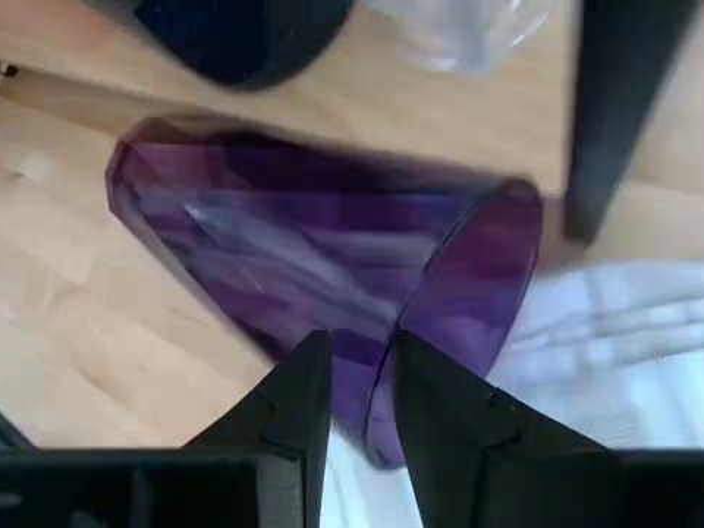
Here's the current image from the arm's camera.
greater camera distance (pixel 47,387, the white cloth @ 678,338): pixel 47,387
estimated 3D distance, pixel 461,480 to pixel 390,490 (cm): 10.9
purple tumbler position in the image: 298,236
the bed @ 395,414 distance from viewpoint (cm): No bed in this image
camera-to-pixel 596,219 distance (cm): 17.9
